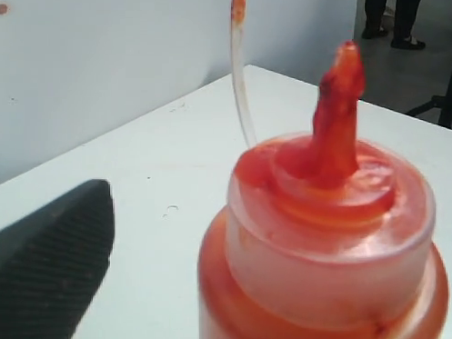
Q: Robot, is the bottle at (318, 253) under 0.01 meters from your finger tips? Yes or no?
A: no
